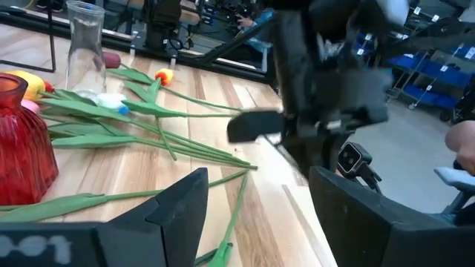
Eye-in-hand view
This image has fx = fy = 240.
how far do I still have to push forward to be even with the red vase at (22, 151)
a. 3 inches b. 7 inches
a. 3 inches

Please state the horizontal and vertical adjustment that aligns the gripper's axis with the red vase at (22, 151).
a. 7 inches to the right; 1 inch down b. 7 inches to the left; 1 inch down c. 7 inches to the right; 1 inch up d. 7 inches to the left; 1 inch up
b. 7 inches to the left; 1 inch down

